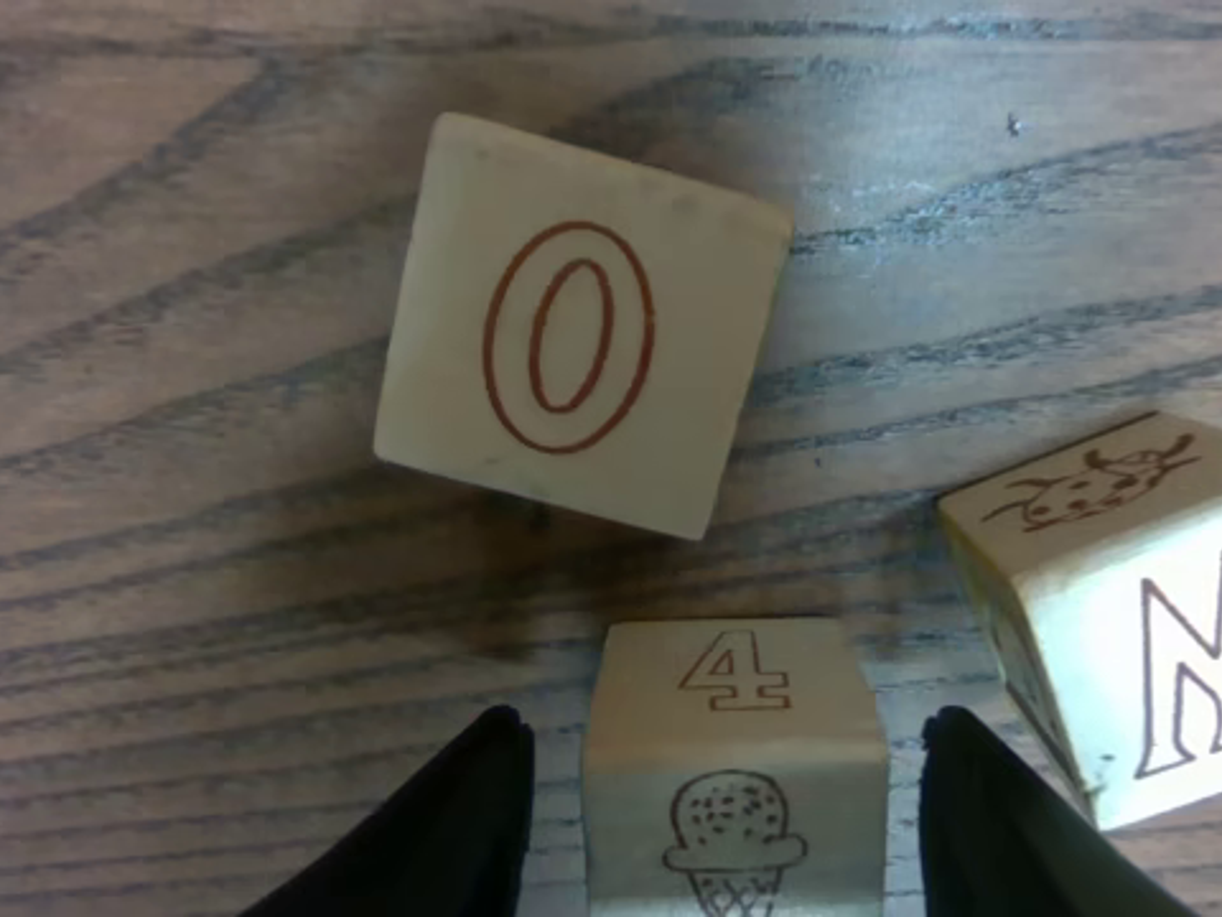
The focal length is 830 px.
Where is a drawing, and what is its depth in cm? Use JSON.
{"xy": [731, 852], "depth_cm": 8.1}
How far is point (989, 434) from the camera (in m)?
0.103
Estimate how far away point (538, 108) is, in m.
0.093
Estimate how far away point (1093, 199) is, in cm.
9.6
